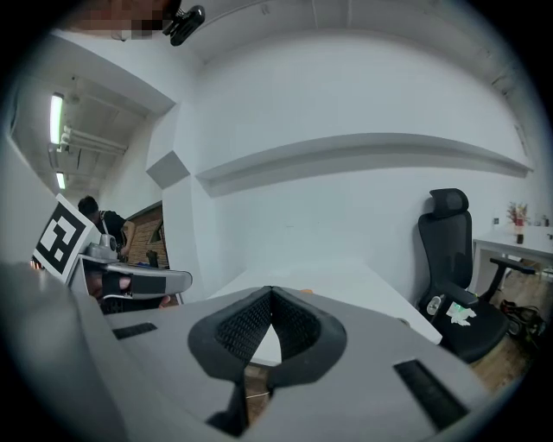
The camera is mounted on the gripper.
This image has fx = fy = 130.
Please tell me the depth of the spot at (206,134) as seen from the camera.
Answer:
79.7cm
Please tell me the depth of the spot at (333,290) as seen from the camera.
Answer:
49.3cm
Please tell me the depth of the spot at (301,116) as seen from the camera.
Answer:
62.9cm
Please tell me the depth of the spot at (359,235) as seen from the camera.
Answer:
70.5cm
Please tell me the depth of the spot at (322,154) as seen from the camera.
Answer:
75.4cm
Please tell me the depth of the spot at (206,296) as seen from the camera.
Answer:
77.7cm
